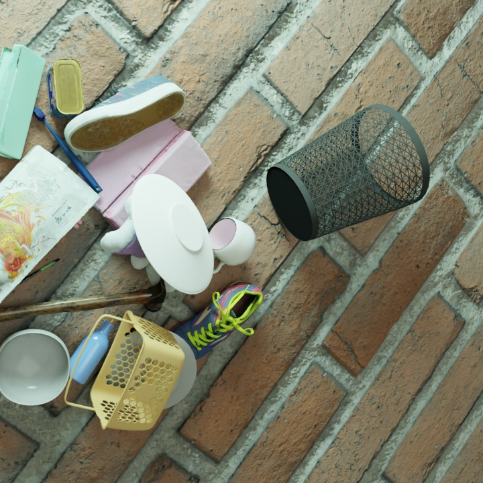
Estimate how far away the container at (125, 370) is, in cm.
108.7
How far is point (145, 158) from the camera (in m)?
1.128
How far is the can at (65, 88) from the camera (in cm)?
109.0
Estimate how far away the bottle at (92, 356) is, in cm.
114.5
